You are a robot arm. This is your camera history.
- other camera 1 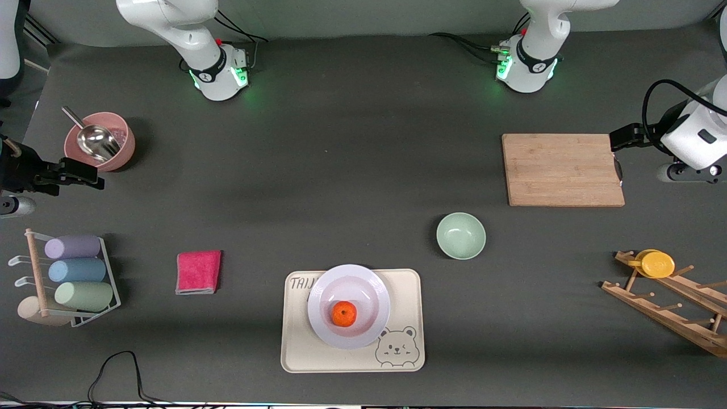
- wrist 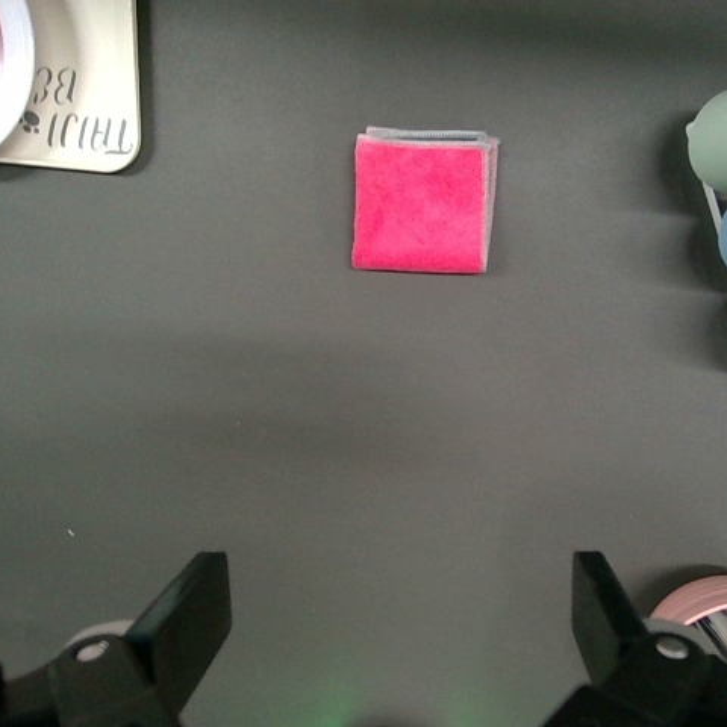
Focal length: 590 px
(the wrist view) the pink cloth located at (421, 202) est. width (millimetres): 120
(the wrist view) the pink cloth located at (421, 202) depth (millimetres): 508
